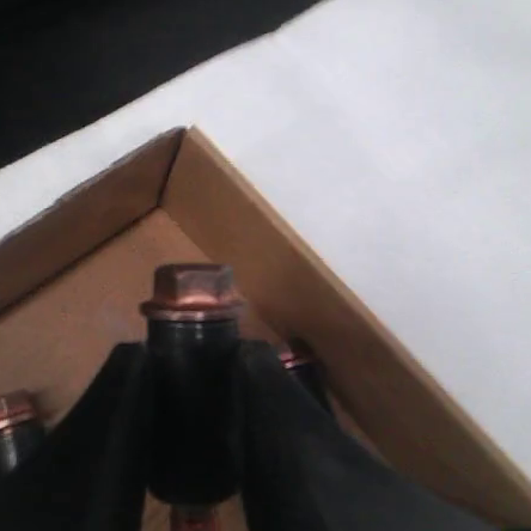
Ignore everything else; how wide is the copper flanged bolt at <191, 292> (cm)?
Maybe 1.1cm.
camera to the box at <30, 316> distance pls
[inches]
8.4in or so.
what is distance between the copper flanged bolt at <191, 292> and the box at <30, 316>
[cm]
My estimate is 12.4cm.
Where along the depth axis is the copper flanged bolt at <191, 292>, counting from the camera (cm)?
10.7cm or so.
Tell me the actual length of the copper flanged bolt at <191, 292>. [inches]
I make the copper flanged bolt at <191, 292> about 0.6in.
